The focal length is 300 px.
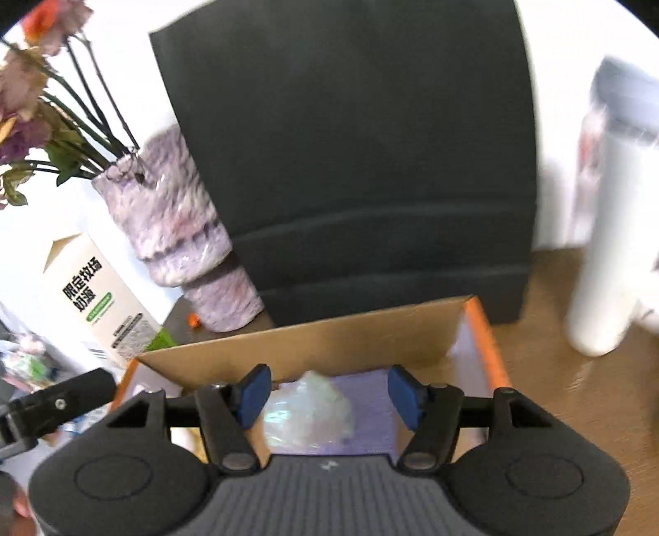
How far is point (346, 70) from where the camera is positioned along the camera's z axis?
0.547 ft

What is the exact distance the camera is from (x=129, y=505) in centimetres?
3.2

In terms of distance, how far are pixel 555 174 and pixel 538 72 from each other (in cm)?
11.5

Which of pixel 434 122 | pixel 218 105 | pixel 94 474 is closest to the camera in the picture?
pixel 94 474

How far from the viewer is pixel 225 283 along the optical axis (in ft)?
1.083

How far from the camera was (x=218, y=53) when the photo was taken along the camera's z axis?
16.9cm

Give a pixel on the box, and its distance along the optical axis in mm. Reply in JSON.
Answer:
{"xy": [329, 342], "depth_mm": 238}

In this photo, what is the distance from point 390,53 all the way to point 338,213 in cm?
12.5

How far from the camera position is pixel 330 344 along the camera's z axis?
24.0 cm

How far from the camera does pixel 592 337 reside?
186 mm

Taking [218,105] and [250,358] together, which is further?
[250,358]

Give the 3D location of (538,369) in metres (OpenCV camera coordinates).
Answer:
(0.177, 0.081, 0.207)

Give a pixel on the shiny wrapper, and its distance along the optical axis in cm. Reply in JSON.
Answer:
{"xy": [308, 409], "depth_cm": 19.1}

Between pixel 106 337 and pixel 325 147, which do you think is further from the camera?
pixel 106 337

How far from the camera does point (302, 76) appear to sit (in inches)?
6.89

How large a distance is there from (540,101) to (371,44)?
7.73 inches

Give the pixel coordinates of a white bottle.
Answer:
(610, 231)

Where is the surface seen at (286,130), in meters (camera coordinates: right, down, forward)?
(-0.030, -0.097, 0.200)

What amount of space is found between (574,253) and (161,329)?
511mm

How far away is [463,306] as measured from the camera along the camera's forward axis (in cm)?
20.3
